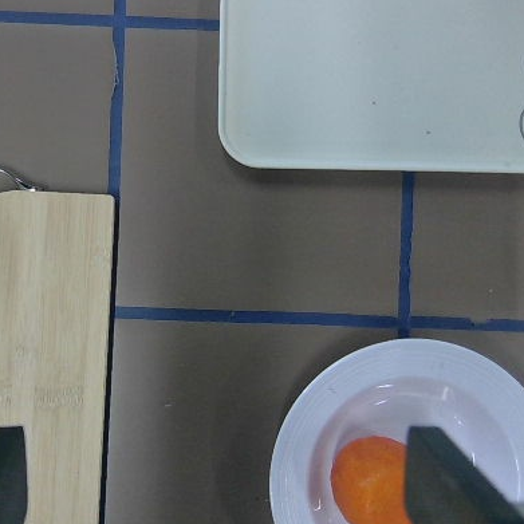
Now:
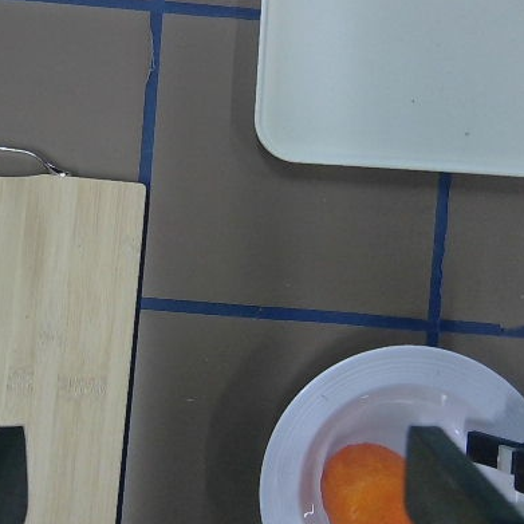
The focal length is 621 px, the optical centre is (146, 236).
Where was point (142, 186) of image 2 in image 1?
[110, 198]
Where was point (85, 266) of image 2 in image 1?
[57, 278]
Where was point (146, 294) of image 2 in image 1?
[121, 303]
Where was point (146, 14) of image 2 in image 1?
[109, 29]
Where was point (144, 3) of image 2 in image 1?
[106, 19]
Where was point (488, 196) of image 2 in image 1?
[452, 192]
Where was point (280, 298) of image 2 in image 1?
[252, 301]
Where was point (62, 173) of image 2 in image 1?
[32, 188]
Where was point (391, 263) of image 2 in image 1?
[360, 262]
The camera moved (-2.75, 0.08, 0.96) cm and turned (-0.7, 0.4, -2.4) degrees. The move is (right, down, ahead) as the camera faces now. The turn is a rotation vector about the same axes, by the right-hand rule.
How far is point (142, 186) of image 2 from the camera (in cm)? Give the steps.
Match in image 1: (110, 198)
Lens distortion: small
With the camera's turn undone = (110, 198) rotated by (0.7, -0.4, 2.4) degrees = (107, 189)
Shift in x = 107 - 142 = -35 px
Pixels from centre = 107 - 146 = -39 px
Depth = (focal length * move right - pixels from centre * move ahead) / shift = (621 * (-2.75) - (-39) * 0.96) / (-35) = (-1707.75 - (-37.44)) / (-35) = -1670.31 / (-35) = 47.7 cm
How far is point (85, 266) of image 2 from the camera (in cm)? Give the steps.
Match in image 1: (57, 278)
Lens distortion: small
With the camera's turn undone = (57, 278) rotated by (0.7, -0.4, 2.4) degrees = (51, 267)
Shift in x = 51 - 85 = -34 px
Pixels from centre = 51 - 146 = -95 px
Depth = (focal length * move right - pixels from centre * move ahead) / shift = (621 * (-2.75) - (-95) * 0.96) / (-34) = (-1707.75 - (-91.2)) / (-34) = -1616.55 / (-34) = 47.5 cm
